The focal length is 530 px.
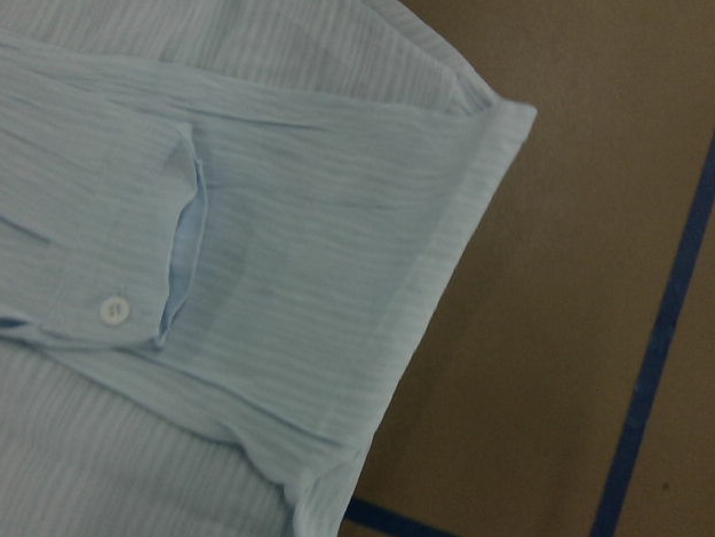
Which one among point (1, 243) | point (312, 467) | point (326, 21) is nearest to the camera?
point (312, 467)

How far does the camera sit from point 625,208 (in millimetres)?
251

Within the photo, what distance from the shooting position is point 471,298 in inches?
9.50

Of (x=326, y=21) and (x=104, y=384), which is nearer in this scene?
(x=104, y=384)

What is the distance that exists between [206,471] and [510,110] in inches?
8.00

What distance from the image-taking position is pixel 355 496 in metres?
0.23

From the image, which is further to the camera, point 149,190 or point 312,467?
point 149,190

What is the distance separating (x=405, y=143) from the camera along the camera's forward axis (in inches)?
9.72

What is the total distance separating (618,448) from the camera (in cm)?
23.4

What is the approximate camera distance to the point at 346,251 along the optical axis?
23.8 cm

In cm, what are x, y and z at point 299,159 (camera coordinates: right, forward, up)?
(-2.7, 24.7, 5.1)

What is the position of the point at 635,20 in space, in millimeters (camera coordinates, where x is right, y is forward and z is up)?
(141, 266, 126)

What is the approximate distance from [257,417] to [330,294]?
6.0 centimetres

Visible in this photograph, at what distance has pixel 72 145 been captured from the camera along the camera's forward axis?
24.4cm

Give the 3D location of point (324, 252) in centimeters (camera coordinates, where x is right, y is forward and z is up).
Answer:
(-1.5, 23.8, 0.7)

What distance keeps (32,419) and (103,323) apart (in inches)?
1.92

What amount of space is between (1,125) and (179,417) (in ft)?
0.52

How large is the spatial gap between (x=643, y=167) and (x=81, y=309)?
0.879ft

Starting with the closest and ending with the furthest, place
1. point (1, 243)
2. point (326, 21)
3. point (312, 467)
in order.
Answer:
1. point (312, 467)
2. point (1, 243)
3. point (326, 21)

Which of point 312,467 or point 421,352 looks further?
point 421,352

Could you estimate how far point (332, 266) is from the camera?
23.6cm

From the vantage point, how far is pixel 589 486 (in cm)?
23.1

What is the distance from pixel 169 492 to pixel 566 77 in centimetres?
26.4
